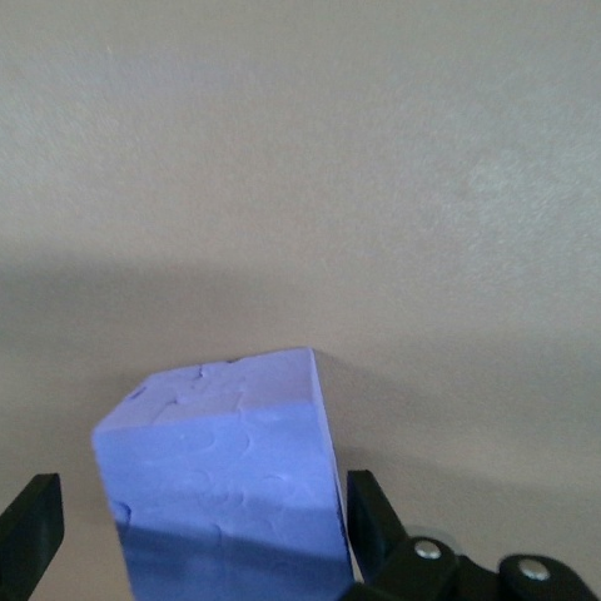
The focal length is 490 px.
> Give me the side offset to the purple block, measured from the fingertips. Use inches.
About 0.2 in right.
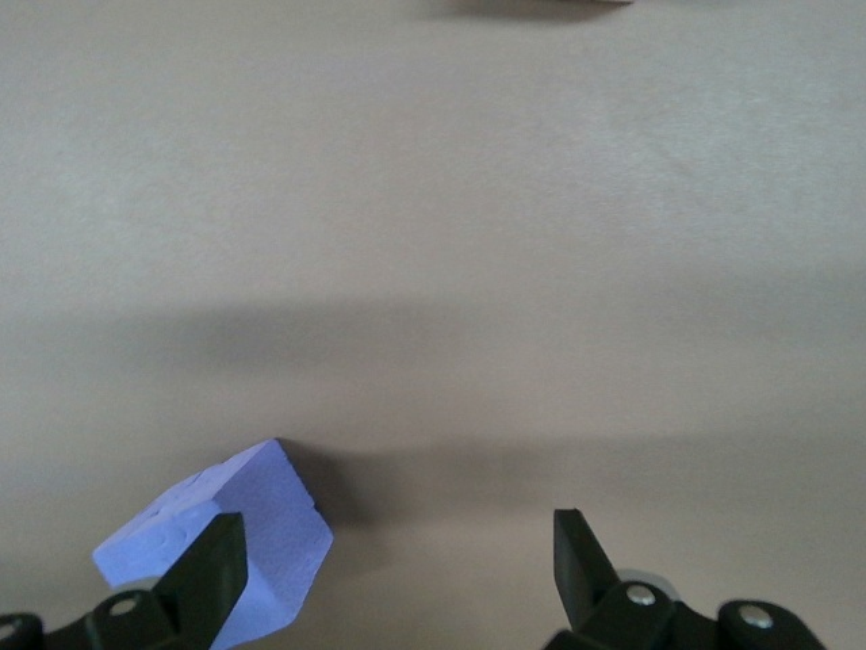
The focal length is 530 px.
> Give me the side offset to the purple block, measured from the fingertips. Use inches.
About 2.5 in left.
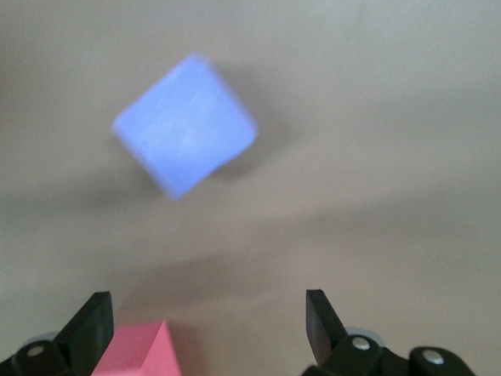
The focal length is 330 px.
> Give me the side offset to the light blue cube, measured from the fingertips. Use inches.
About 0.5 in left.
